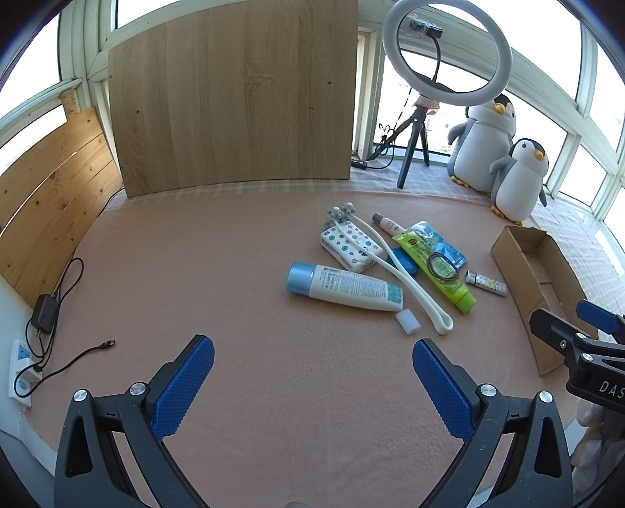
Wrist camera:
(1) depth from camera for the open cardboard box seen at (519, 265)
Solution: 281 millimetres
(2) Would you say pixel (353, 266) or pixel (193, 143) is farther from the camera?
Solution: Pixel (193, 143)
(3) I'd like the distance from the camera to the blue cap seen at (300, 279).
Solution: 282 millimetres
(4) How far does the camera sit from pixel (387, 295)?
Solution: 277 millimetres
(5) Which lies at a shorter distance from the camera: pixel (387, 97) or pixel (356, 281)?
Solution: Pixel (356, 281)
